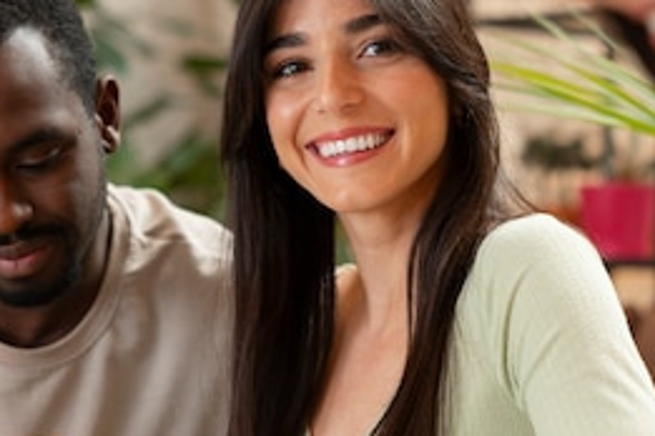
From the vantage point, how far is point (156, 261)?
7.30ft

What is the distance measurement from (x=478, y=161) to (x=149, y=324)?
0.46m

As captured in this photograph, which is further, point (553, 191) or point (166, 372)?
point (553, 191)

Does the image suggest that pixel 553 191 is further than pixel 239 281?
Yes

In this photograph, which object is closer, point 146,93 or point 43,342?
point 43,342

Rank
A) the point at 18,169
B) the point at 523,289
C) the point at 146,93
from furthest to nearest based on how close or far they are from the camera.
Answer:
the point at 146,93
the point at 18,169
the point at 523,289

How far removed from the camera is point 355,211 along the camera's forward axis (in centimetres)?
192

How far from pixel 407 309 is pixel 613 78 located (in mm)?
620

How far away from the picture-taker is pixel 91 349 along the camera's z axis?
7.16ft

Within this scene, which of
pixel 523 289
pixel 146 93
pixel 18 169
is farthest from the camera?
pixel 146 93

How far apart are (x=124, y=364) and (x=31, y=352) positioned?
10 centimetres

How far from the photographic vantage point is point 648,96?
2.31 m

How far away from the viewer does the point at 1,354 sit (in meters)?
2.17

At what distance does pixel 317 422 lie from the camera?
6.48 feet

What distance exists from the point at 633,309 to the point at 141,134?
2.83m

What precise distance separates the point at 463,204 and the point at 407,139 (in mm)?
86

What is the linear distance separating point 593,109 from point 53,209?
623 mm

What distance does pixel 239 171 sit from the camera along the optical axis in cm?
203

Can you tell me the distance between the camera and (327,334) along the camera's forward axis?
2027mm

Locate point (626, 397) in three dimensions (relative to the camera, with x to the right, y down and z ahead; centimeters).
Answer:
(25, 15, 168)

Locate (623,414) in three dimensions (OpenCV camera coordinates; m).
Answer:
(0.25, 0.16, 1.66)

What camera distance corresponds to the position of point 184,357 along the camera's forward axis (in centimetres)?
219

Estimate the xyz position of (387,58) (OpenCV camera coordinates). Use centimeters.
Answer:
(6, -15, 191)
